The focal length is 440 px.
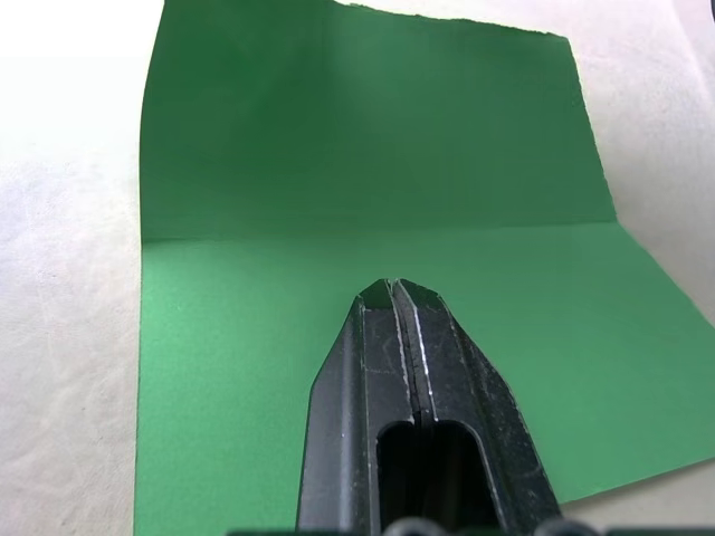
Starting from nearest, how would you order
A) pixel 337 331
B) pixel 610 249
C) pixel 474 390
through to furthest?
1. pixel 474 390
2. pixel 337 331
3. pixel 610 249

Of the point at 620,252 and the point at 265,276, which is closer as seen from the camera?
the point at 265,276

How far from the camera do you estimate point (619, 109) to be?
182 millimetres

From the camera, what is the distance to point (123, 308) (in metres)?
0.095

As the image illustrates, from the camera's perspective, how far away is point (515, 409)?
0.062m

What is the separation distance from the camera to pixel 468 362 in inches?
2.59

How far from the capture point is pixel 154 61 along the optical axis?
107mm

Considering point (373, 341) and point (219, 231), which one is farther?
point (219, 231)

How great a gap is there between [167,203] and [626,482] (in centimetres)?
12.2

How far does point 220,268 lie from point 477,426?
0.071 metres

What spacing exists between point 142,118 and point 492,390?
0.341ft

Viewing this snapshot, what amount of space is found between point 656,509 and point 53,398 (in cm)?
12.2

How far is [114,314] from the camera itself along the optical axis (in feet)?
0.309

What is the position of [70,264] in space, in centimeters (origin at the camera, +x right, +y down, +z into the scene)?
(-6.5, -0.1, 9.9)

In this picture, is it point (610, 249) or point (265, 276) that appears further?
point (610, 249)

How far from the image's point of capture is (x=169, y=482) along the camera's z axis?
79 mm

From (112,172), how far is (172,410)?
6.4cm

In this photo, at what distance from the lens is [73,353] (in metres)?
0.089

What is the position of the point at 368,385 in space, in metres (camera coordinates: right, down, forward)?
(0.001, 0.017, 0.061)

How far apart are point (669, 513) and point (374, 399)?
0.075 m

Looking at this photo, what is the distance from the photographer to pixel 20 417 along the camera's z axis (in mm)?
82

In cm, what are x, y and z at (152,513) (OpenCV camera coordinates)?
(-3.6, 4.3, 7.6)

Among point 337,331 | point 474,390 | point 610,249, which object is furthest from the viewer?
point 610,249
